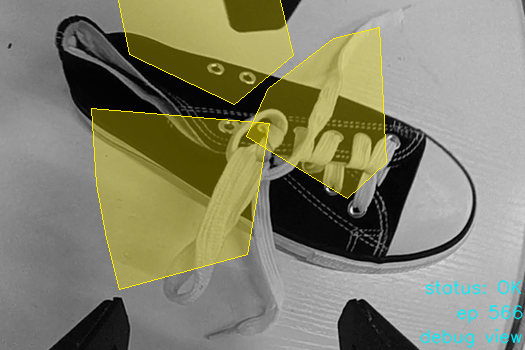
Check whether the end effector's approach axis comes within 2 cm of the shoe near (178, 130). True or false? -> False.
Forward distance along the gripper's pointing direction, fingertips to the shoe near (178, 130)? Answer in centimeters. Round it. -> 8 cm.
